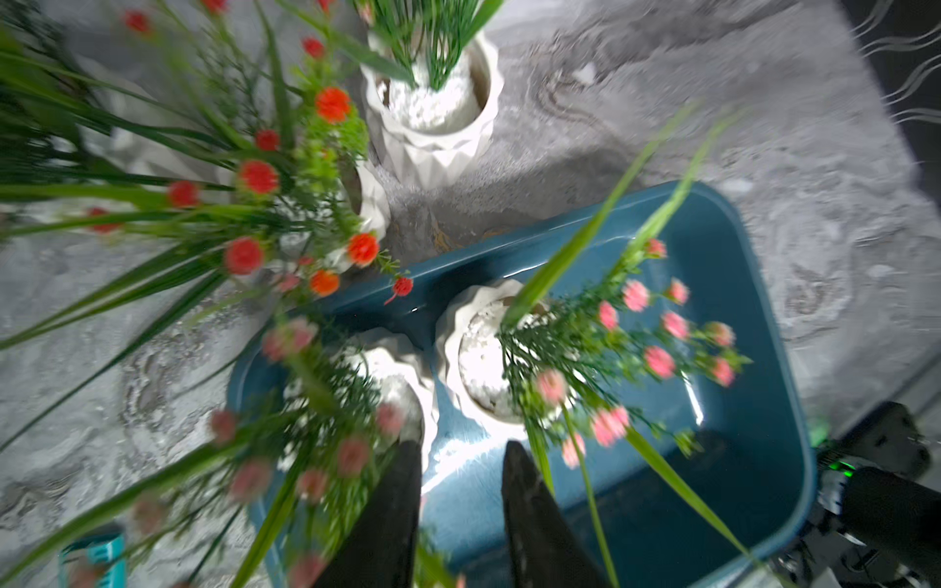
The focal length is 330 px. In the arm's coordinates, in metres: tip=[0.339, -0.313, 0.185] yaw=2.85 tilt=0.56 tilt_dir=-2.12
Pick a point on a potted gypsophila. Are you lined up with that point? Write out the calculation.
Potted gypsophila: at (429, 115)
Where the gripper would land: (437, 385)
Error right in the picture ≈ -0.005 m
Error up in the picture ≈ 0.158 m
Picture right, in the arm's axes = (cos(yaw), sin(yaw)) = (cos(2.85), sin(2.85)) = (-0.958, 0.287)
Picture up, in the arm's axes = (-sin(yaw), cos(yaw)) = (-0.287, -0.958)
Move = error right × picture right + error up × picture up = -0.005 × (-0.958, 0.287) + 0.158 × (-0.287, -0.958) = (-0.041, -0.153) m
Goal = tip + move = (0.339, -0.313) + (-0.041, -0.153) = (0.298, -0.466) m
Length of the move = √((-0.041)² + (-0.153)²) = 0.158 m
Lined up (within 0.02 m)? 0.158 ≥ 0.02, so no
